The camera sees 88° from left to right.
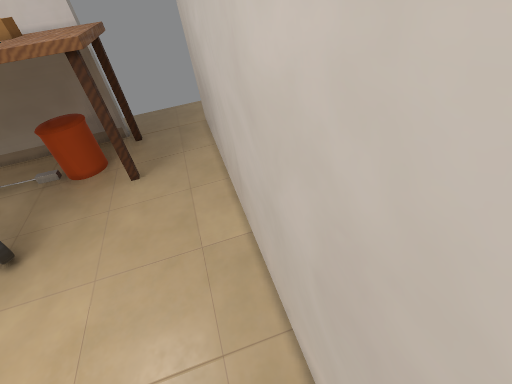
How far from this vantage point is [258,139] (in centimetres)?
56.5

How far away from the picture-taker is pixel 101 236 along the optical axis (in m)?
1.28

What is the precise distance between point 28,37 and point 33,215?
93.2 centimetres

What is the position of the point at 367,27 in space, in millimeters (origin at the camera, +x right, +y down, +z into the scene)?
(73, -108, 173)

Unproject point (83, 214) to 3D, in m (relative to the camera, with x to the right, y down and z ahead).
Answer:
(-0.933, 0.122, 1.427)

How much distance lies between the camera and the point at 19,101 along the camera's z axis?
1.78 meters

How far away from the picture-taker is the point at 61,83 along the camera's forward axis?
1.80 m

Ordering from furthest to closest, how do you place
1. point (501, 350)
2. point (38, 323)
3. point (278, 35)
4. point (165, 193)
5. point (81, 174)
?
point (81, 174) > point (165, 193) > point (38, 323) > point (278, 35) > point (501, 350)

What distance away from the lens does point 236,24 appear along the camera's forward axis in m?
0.48

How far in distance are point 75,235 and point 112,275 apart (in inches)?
15.35

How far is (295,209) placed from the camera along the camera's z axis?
446mm

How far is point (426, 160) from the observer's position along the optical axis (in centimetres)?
15.7

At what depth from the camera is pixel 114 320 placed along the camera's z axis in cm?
94.0

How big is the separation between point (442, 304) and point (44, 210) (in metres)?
1.87

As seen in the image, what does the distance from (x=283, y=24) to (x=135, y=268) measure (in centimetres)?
109.8

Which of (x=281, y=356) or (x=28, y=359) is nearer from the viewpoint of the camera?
(x=281, y=356)

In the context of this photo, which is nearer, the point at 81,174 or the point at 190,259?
the point at 190,259

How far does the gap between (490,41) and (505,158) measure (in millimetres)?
50

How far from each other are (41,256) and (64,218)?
0.25m

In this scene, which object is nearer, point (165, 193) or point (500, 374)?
point (500, 374)

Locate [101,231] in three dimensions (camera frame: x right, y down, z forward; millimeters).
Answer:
(-765, 196, 1307)

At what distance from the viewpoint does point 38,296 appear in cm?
105.5

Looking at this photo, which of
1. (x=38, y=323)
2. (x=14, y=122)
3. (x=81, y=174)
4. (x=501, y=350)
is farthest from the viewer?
(x=14, y=122)
